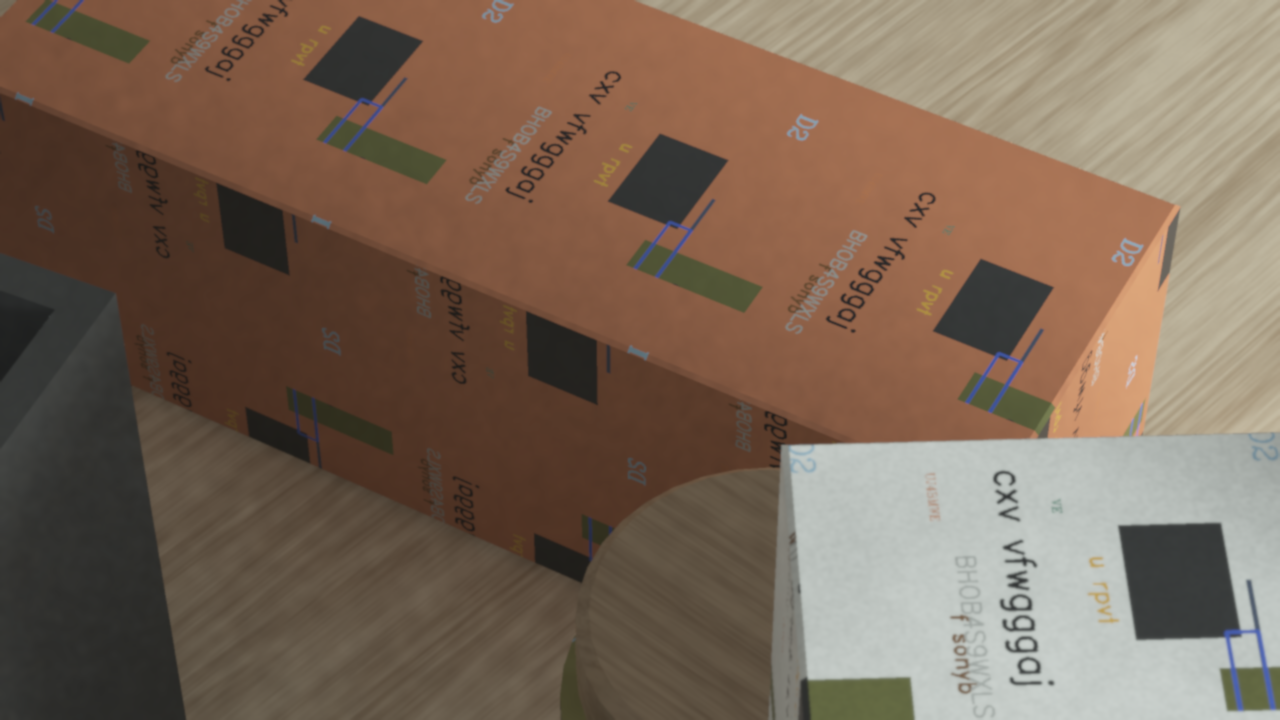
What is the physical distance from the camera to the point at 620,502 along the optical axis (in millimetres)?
637

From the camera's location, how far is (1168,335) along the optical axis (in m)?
0.703

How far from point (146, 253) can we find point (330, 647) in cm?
8.1

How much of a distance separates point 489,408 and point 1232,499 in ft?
0.820

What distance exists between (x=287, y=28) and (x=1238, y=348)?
0.651 ft

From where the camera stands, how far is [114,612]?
0.516 meters

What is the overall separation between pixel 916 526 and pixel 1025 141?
1.133 feet

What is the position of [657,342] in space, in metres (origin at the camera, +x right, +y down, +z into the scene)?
(0.003, -0.003, 0.605)

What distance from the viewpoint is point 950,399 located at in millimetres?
597

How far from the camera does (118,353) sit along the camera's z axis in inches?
19.22

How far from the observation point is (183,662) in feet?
2.134

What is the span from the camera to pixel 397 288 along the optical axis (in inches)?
24.65

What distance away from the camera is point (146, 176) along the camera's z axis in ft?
2.105

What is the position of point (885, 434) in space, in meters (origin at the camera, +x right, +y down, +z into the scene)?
(0.041, 0.012, 0.592)

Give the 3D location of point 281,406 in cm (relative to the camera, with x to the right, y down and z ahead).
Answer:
(-6.8, 0.9, 67.2)

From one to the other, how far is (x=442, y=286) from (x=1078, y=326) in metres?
0.111

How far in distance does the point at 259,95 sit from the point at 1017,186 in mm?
139

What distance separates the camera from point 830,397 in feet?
1.960
